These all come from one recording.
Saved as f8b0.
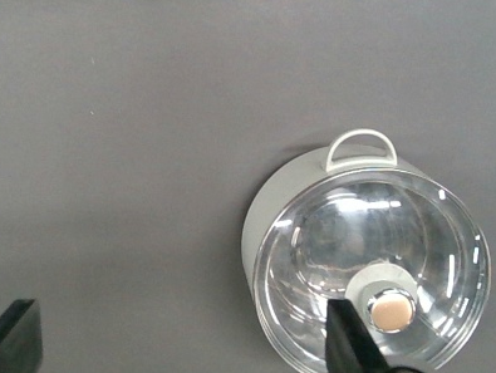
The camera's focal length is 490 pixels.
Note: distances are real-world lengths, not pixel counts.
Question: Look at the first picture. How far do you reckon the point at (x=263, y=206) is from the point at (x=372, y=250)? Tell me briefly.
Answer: Best guess: 16.3 cm.

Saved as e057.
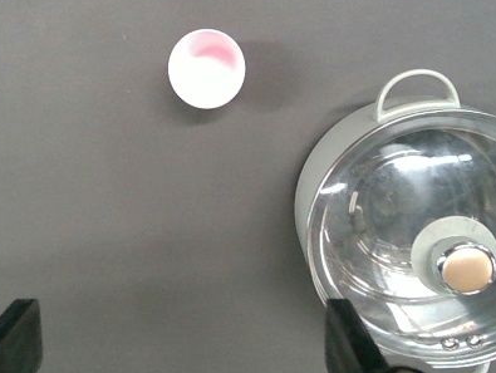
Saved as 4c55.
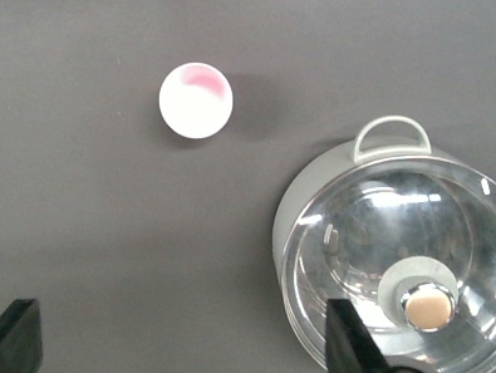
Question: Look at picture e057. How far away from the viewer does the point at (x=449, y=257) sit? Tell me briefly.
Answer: 40.1 cm, roughly.

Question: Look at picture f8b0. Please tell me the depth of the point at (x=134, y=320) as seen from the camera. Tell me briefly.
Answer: 64.4 cm or so.

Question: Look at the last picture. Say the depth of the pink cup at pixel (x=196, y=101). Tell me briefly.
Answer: Approximately 52.6 cm.

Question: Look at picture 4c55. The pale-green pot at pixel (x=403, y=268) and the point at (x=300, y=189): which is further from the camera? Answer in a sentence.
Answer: My answer is the point at (x=300, y=189).

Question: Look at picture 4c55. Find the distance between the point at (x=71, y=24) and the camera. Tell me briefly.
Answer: Maybe 55.5 cm.

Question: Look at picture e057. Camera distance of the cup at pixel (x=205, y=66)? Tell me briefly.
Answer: Roughly 51.2 cm.

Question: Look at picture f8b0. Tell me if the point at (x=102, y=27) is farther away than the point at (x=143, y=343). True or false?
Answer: False.

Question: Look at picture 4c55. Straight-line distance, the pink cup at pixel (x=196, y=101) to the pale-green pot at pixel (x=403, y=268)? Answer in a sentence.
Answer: The distance is about 26.5 cm.

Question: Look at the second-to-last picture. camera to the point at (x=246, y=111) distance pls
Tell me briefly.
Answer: 56.1 cm, roughly.

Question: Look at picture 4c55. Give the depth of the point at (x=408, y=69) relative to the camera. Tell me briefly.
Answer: Estimated at 56.9 cm.

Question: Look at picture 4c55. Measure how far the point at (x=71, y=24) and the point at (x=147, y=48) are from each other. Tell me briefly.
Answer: roughly 9.7 cm

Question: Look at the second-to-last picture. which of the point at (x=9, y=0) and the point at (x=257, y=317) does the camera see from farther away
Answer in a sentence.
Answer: It's the point at (x=257, y=317).

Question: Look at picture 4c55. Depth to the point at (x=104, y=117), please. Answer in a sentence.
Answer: Its depth is about 58.1 cm.

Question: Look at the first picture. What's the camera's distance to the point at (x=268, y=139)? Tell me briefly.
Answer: Around 60.1 cm.

